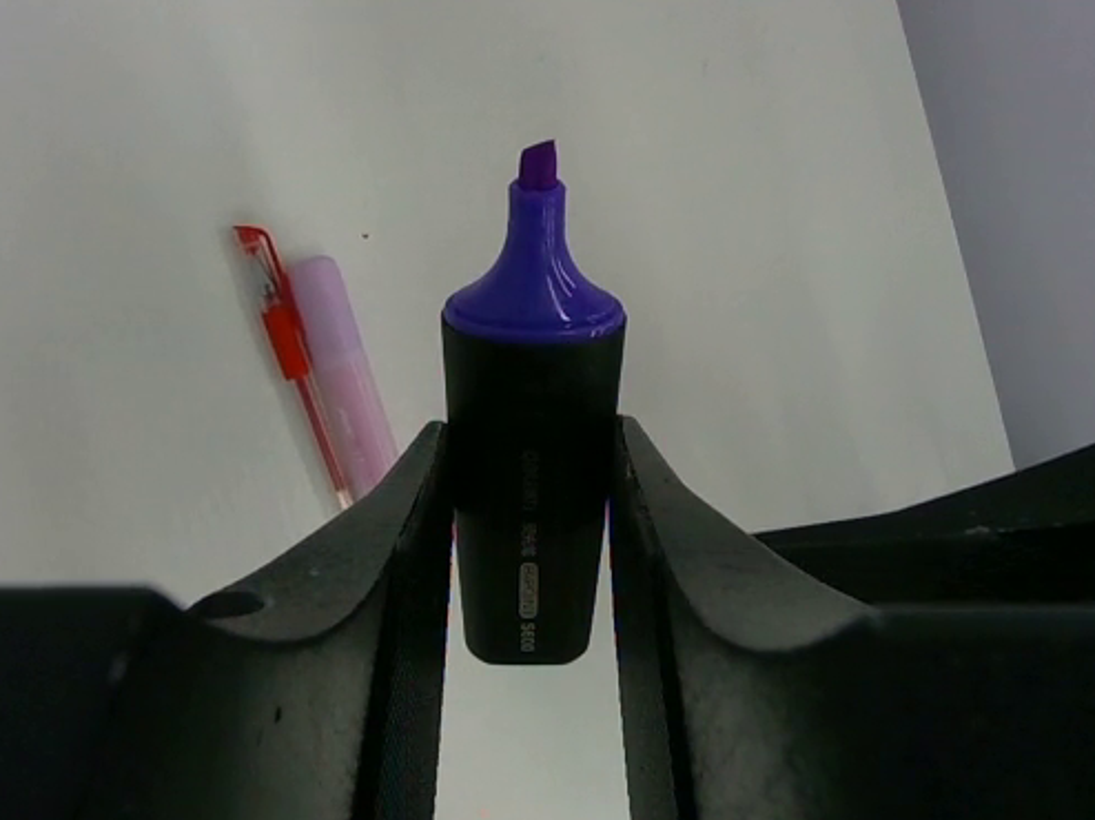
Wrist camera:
object width the dark purple pen at (533,335): 2.6 cm
sensor-to-red pen at (282,320) distance: 35.2 cm
the dark purple pen at (533,335) z-depth: 12.5 cm
